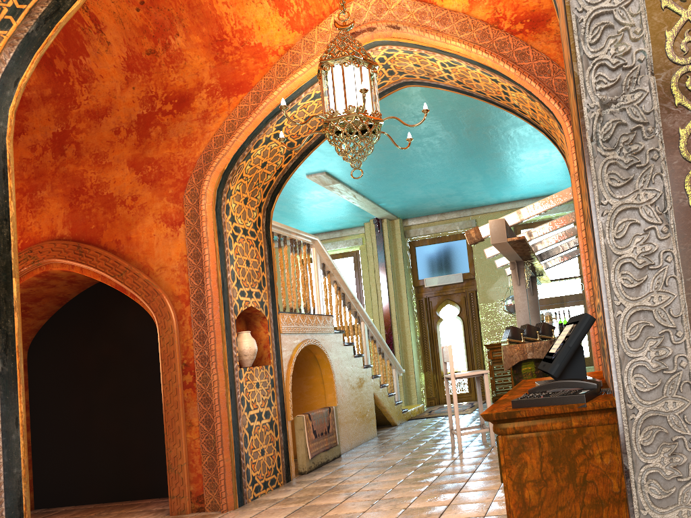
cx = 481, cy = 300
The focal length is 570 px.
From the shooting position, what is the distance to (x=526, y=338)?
21.9 feet

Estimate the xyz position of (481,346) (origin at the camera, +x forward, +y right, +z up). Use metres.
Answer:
(13.24, -0.04, -1.06)

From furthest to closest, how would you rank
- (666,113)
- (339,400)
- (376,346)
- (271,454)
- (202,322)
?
(376,346) → (339,400) → (271,454) → (202,322) → (666,113)

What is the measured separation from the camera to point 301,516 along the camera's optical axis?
4960mm

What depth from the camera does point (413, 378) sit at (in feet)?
42.6

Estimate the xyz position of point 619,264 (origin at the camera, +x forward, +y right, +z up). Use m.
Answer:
(1.83, 0.43, 0.11)

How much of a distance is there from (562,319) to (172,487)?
29.0 ft

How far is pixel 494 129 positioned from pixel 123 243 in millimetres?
5040

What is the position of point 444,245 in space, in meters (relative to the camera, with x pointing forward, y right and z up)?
(13.57, -0.96, 1.28)

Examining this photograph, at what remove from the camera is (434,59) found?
230 inches

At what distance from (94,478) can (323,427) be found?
8.57 feet

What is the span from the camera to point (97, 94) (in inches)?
238

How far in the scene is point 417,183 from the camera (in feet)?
35.5

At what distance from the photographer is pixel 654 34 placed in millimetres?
1966

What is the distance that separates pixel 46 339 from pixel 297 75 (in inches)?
179

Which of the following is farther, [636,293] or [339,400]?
[339,400]

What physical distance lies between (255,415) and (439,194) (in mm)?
6763

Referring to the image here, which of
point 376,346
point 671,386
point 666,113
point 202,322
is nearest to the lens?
point 671,386

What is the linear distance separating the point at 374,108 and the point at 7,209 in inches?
98.7

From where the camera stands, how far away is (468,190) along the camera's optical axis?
38.5 ft

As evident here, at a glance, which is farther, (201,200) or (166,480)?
(166,480)

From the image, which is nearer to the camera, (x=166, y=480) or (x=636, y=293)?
(x=636, y=293)

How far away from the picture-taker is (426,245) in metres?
13.6
